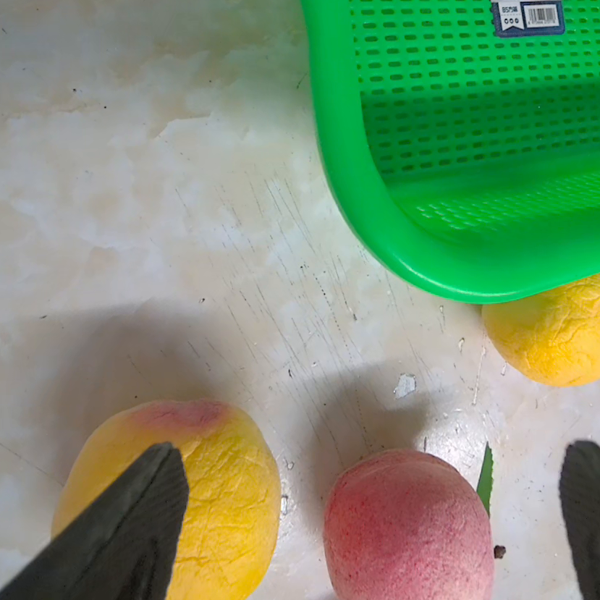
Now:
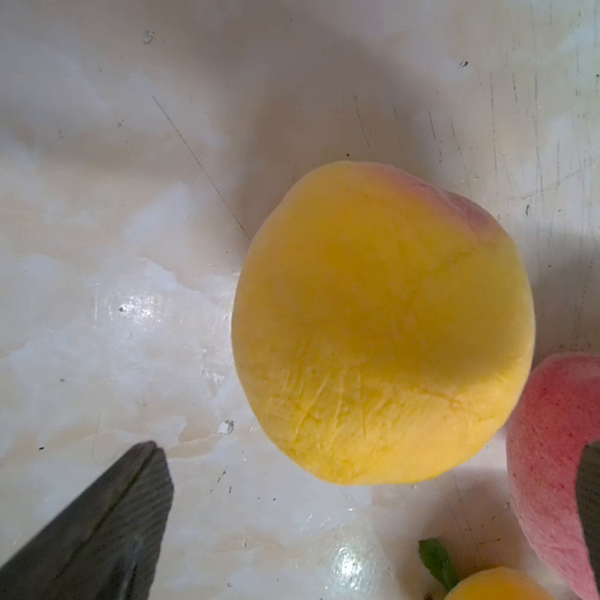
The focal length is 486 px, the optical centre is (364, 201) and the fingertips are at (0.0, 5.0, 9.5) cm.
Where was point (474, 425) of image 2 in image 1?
[228, 567]
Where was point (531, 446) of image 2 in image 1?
[332, 555]
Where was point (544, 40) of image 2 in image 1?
[253, 262]
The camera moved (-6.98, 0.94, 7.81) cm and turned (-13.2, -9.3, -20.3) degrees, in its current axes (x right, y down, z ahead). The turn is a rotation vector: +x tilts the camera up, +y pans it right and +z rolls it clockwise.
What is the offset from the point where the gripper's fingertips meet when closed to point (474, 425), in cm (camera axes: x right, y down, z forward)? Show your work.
Same point in image 1: (228, 567)
Lens distortion: small
Without the rotation = (228, 567) rotated by (13.2, 9.3, 20.3) degrees = (238, 362)
Parallax in x = 238 − 474 = -236 px
Pixels from centre = 238 − 364 = -126 px
Depth = (focal length × move right − pixels from centre × move ahead) ÷ parallax = (486 × (-6.98) − (-126) × 7.81) ÷ (-236) = (-3392.28 − (-984.06)) ÷ (-236) = -2408.22 ÷ (-236) = 10.2 cm
Right of the camera ≈ 2.3 cm
Down from the camera ≈ 4.4 cm
Offset = (right, down, depth) − fingertips = (2.3, 4.4, 10.2) − (0.0, 5.0, 9.5) = (2.3, -0.6, 0.7) cm
Would the fingertips close on that exact spot? maybe
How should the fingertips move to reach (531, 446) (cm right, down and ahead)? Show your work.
Same point in image 1: (332, 555)
Lens distortion: small
Without the rotation = (332, 555) rotated by (13.2, 9.3, 20.3) degrees = (322, 389)
Parallax in x = 322 − 531 = -209 px
Pixels from centre = 322 − 364 = -42 px
Depth = (focal length × move right − pixels from centre × move ahead) ÷ parallax = (486 × (-6.98) − (-42) × 7.81) ÷ (-209) = (-3392.28 − (-328.02)) ÷ (-209) = -3064.26 ÷ (-209) = 14.7 cm
Right of the camera ≈ 5.0 cm
Down from the camera ≈ 6.9 cm
Offset = (right, down, depth) − fingertips = (5.0, 6.9, 14.7) − (0.0, 5.0, 9.5) = (5.0, 1.9, 5.2) cm
Would the fingertips close on that exact spot? no
